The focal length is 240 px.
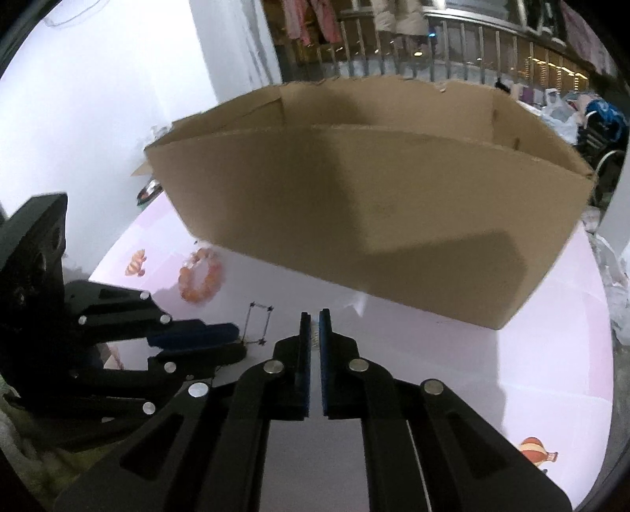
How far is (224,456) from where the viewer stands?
41 millimetres

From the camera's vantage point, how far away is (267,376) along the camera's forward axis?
0.241 ft

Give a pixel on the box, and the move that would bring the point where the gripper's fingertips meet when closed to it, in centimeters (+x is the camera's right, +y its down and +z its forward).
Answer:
(374, 220), offset (2.7, -5.5, -2.2)

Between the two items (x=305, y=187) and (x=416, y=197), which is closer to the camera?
(x=416, y=197)

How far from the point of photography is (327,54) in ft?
5.35

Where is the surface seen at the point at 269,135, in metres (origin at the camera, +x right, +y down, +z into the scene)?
(-0.019, -0.055, 0.095)

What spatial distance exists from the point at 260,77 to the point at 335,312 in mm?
1418

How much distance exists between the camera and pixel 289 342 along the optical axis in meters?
0.09

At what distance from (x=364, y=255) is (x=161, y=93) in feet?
5.61

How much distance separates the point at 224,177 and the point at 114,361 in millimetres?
199

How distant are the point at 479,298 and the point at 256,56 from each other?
57.41 inches

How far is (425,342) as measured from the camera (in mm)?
129

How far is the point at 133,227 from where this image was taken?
31.5cm

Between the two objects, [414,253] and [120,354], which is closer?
[414,253]

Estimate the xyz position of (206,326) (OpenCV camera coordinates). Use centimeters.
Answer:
(-6.6, 4.1, 13.9)

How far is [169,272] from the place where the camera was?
8.54 inches

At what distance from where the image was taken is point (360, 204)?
105 millimetres

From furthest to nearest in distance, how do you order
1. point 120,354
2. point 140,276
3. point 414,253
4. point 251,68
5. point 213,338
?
point 251,68 → point 140,276 → point 120,354 → point 213,338 → point 414,253
